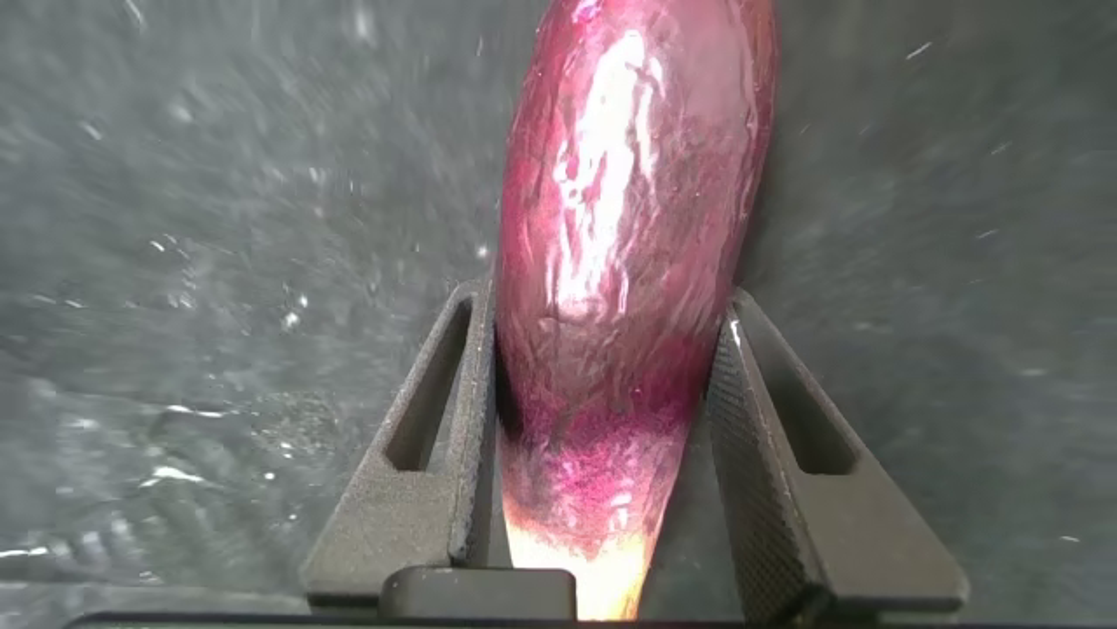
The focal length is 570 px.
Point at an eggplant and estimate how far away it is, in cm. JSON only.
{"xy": [641, 124], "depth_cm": 8.6}
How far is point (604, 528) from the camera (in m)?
0.113
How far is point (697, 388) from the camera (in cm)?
10.9
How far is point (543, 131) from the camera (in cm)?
9.2
